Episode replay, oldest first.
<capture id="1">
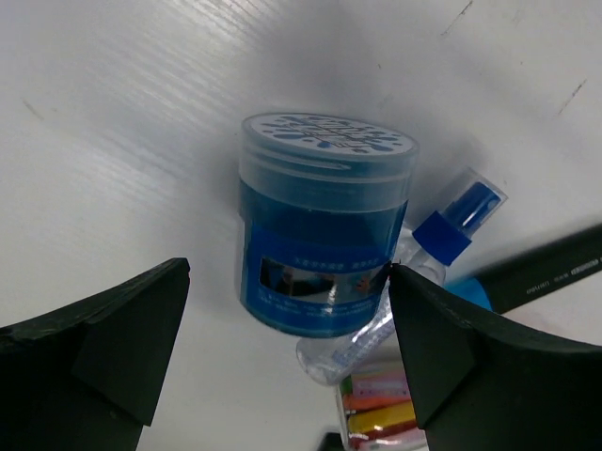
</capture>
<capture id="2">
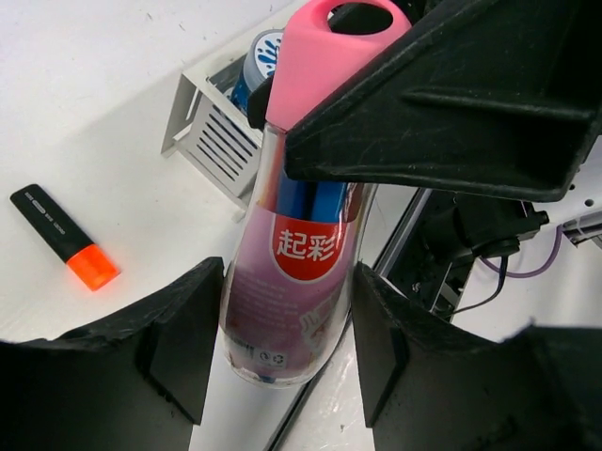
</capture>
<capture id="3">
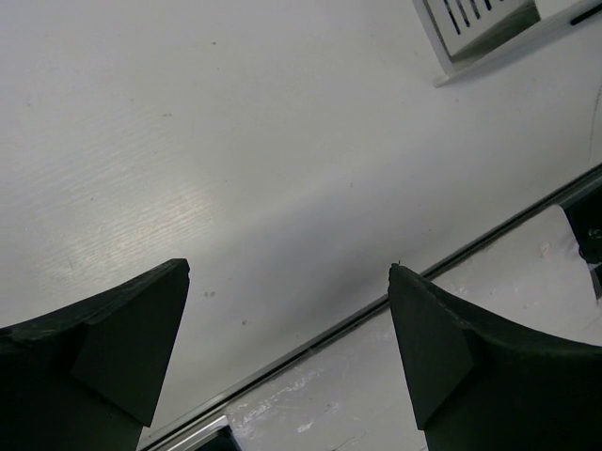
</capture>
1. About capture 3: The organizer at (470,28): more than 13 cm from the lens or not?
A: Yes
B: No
A
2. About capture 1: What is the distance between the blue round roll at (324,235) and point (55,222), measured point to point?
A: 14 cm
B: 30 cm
A
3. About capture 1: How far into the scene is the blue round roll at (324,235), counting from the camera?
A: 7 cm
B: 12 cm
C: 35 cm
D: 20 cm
B
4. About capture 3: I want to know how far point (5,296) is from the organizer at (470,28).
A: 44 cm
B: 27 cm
A
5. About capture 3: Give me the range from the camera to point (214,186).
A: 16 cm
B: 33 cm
B
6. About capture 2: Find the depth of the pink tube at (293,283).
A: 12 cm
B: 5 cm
A
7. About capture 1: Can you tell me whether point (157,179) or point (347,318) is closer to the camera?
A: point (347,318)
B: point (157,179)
A
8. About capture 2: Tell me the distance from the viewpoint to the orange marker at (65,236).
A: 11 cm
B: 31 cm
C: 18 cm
B
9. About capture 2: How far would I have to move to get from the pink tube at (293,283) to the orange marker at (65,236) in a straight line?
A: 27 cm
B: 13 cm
A
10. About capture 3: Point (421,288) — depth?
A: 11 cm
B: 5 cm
A
